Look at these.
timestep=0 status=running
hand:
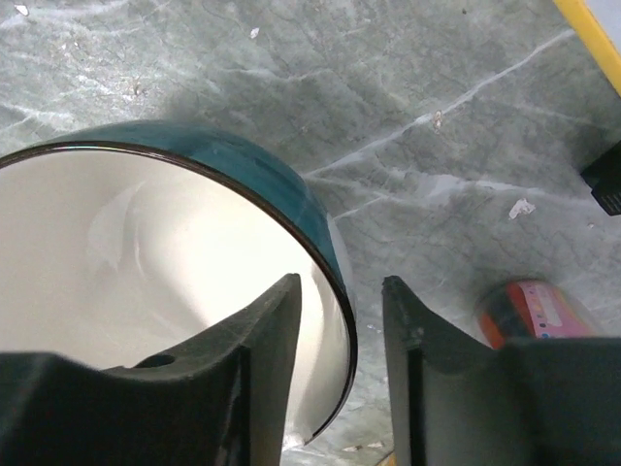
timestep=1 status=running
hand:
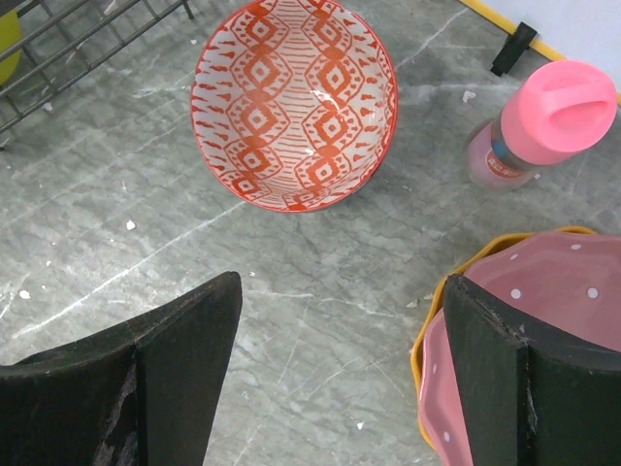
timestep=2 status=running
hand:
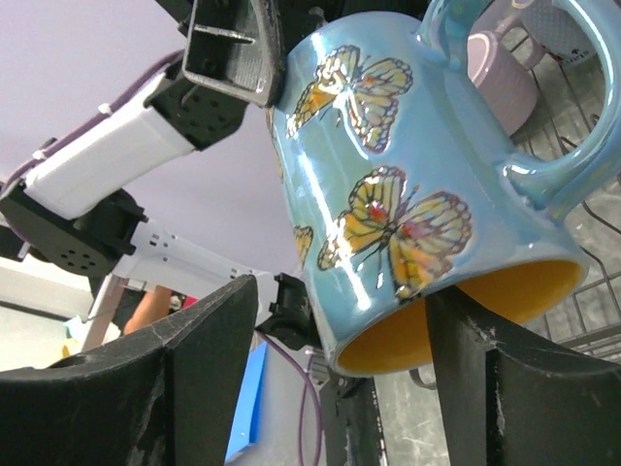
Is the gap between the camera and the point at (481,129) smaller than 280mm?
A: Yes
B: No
A
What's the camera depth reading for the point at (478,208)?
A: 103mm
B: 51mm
A
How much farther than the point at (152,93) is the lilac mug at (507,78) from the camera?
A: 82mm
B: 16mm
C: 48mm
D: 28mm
A
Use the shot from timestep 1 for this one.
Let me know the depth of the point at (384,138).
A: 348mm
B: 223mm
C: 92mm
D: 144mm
B
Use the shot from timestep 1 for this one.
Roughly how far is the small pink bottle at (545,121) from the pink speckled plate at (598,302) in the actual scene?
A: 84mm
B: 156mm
B
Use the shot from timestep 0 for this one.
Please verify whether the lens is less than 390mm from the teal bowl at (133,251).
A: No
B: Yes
B
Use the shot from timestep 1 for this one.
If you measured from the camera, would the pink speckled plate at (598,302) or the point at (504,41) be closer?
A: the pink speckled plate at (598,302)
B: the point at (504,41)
A
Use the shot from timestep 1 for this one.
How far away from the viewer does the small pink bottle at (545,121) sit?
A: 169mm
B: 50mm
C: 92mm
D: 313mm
A
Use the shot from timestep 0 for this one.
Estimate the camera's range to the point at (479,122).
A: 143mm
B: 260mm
A
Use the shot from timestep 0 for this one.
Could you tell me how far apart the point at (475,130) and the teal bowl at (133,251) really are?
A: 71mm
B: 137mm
B
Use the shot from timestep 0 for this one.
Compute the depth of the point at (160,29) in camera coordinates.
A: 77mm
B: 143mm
B
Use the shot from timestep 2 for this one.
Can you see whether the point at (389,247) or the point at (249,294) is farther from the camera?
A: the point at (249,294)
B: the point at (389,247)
A
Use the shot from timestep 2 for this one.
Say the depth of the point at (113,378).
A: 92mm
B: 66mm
B
